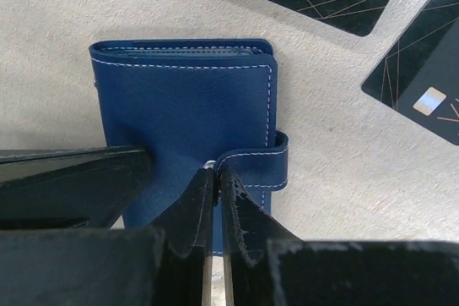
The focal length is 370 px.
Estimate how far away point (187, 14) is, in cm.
14.6
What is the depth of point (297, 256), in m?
0.032
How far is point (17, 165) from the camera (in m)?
0.128
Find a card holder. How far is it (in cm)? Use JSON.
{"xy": [188, 90], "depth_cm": 14.8}
